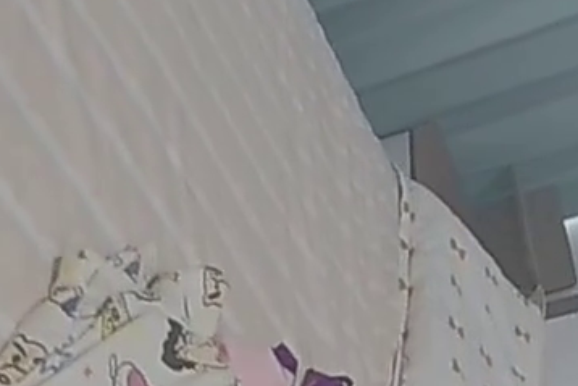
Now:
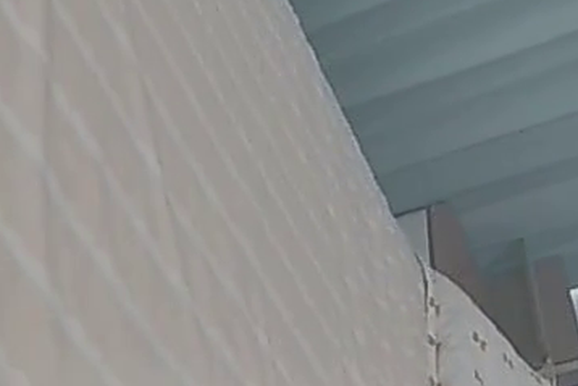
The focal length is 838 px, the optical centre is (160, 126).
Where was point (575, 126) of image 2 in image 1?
[565, 38]
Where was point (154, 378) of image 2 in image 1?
[14, 139]
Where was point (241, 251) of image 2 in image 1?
[154, 62]
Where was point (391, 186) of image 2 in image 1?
[371, 105]
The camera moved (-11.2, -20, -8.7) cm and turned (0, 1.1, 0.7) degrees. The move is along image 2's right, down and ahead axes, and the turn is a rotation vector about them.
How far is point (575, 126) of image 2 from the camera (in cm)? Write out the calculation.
Same point in image 1: (565, 38)
Lens distortion: too large to triangulate
Depth by eye ~ 180.0 cm
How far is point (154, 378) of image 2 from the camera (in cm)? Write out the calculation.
Same point in image 1: (14, 139)
Lens distortion: too large to triangulate
Depth by eye ~ 68.7 cm
